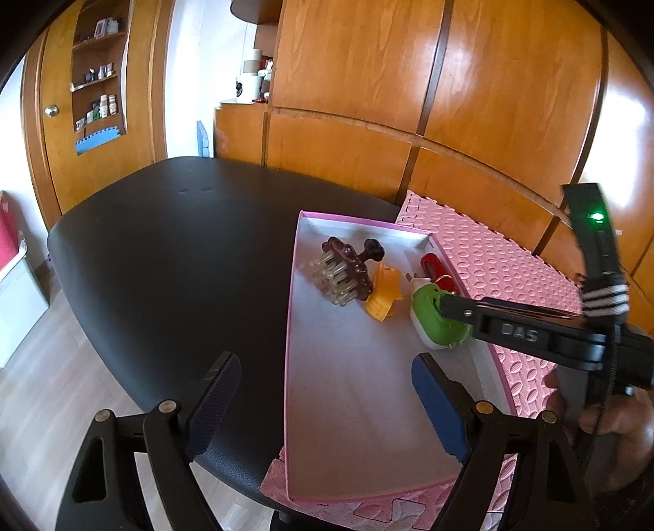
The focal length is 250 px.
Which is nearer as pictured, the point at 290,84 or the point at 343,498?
the point at 343,498

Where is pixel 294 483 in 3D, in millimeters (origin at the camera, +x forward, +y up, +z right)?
(125, -129, -20)

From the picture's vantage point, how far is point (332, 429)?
0.518ft

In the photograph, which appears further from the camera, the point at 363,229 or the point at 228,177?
the point at 228,177

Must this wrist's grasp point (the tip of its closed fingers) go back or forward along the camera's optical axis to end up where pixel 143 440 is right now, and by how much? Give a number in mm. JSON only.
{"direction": "back", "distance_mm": 77}

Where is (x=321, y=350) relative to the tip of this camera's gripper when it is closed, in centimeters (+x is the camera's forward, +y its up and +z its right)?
(7.4, -1.9, -0.3)

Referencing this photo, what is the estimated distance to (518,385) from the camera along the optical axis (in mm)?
205

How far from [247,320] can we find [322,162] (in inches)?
18.76

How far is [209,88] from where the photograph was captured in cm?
97.3

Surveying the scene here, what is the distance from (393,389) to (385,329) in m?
0.061

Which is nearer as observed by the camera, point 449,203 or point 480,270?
point 480,270

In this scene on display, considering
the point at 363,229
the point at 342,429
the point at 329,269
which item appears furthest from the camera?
the point at 363,229

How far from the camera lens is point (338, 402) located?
0.174 meters

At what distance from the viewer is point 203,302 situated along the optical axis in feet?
0.855

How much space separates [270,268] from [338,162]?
1.259ft

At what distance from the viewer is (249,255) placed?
0.330 m

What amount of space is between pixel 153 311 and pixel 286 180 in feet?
1.395

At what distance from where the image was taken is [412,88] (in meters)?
0.380

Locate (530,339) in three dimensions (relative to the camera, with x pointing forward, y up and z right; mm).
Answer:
(95, -28, 105)

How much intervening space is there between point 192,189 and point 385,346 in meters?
0.513

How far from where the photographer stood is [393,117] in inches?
17.36

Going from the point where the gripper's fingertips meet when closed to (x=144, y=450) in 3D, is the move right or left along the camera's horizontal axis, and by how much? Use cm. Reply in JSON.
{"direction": "left", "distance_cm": 6.0}

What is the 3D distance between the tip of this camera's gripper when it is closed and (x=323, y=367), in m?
0.070

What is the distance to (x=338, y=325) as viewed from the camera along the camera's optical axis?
225mm

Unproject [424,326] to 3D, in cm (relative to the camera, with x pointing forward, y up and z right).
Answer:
(21.4, -3.7, 8.9)

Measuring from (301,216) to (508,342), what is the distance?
25.6 centimetres

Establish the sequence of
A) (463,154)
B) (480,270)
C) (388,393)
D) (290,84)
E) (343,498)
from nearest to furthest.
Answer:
(343,498)
(388,393)
(480,270)
(463,154)
(290,84)
